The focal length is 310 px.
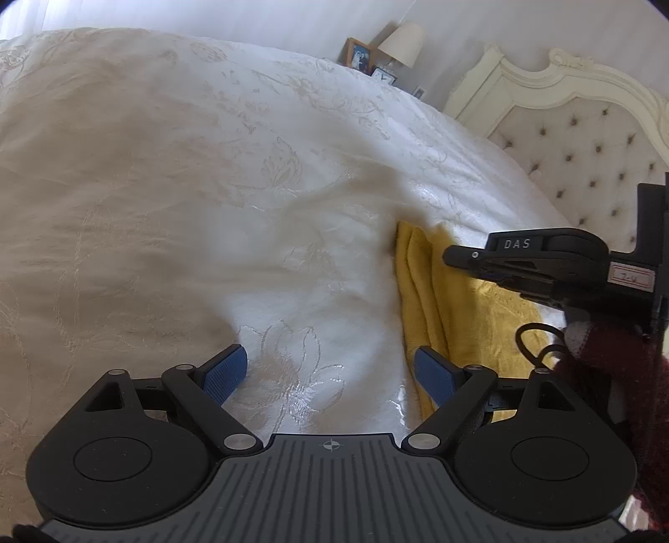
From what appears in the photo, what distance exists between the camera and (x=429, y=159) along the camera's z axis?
1.663ft

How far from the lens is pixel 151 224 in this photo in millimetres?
159

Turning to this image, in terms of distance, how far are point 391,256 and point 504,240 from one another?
0.380 feet

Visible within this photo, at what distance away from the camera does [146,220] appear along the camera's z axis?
0.160 meters

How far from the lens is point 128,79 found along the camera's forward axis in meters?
0.211

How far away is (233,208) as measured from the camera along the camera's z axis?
7.99 inches

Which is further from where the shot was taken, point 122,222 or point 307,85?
point 307,85

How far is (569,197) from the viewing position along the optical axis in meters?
1.035

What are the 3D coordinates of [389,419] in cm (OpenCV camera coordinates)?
(3.5, 8.3, 17.0)

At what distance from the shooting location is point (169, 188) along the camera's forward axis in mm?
183

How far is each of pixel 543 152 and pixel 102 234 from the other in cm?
150.8

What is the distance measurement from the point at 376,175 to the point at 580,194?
1257 millimetres

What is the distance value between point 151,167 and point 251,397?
169 millimetres

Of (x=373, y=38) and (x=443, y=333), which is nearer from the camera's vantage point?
(x=443, y=333)

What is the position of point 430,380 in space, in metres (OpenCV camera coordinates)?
(0.042, 0.042, 0.123)

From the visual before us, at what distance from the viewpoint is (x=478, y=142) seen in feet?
3.081

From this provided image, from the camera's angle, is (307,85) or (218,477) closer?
(218,477)

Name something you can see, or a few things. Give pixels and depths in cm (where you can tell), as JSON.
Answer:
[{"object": "tufted cream headboard", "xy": [586, 138]}, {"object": "garment", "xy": [456, 309], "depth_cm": 23.3}, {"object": "bare bedspread", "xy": [167, 209], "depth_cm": 17.3}, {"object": "lamp", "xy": [402, 42], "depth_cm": 120.8}]
